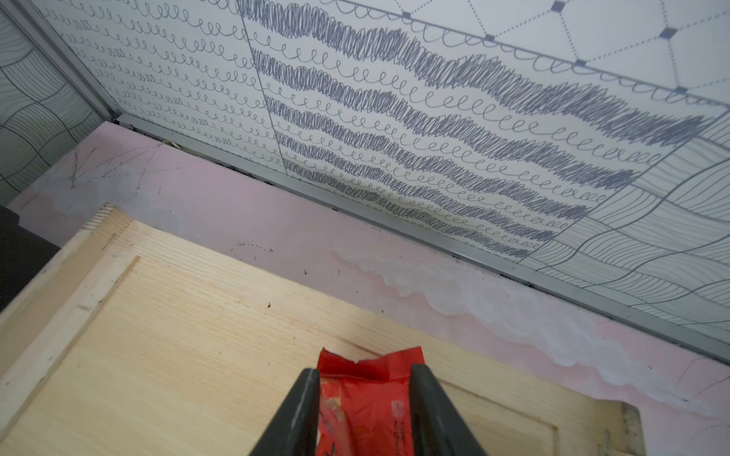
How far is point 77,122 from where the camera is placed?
49.9 cm

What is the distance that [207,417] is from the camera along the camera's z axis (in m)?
0.133

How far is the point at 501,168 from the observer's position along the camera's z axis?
0.301 metres

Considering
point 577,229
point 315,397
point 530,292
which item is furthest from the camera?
point 530,292

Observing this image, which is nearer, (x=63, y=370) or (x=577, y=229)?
(x=63, y=370)

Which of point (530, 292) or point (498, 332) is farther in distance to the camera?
point (530, 292)

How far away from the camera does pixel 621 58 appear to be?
0.630 ft

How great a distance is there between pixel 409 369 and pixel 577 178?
11.21 inches

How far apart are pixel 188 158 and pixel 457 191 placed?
17.73 inches

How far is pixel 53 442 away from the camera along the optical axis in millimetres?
126

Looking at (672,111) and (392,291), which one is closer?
(672,111)

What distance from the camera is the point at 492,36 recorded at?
8.26 inches

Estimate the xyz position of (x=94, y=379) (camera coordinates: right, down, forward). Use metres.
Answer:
(-0.140, 0.073, 0.138)

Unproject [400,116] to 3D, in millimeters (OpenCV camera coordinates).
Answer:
(39, -115, 297)

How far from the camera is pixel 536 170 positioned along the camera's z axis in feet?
0.938

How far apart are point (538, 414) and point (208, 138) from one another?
1.856 feet

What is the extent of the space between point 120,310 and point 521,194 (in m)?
0.373

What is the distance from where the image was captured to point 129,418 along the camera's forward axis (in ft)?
0.431

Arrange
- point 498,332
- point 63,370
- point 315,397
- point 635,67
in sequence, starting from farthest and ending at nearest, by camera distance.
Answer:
point 498,332 → point 635,67 → point 63,370 → point 315,397

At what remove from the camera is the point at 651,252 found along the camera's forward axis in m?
0.315

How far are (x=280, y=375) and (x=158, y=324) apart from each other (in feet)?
0.246

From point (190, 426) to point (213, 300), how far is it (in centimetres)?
5.8

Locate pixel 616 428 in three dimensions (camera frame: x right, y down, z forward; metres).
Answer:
(0.119, 0.089, 0.129)
